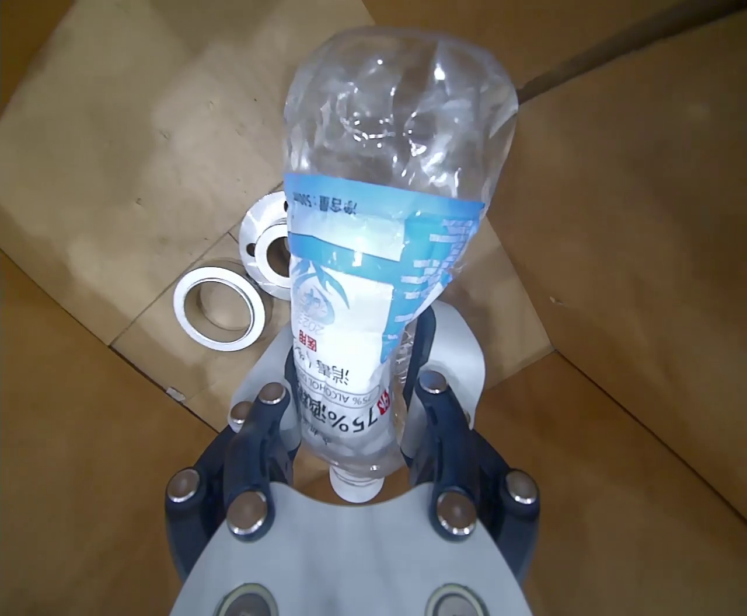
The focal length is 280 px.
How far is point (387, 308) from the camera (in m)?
0.07
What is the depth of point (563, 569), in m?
0.10
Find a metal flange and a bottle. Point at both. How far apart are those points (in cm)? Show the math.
Metal flange: pixel (262, 247), depth ≈ 14.2 cm
Bottle: pixel (386, 234), depth ≈ 6.4 cm
Offset in the image plane ≈ 6.0 cm
Depth offset = 14.2 - 6.4 = 7.8 cm
Total distance = √(offset in the image plane² + depth offset²) = √(6.0² + 7.8²) = 9.8 cm
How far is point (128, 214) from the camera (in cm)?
13.8
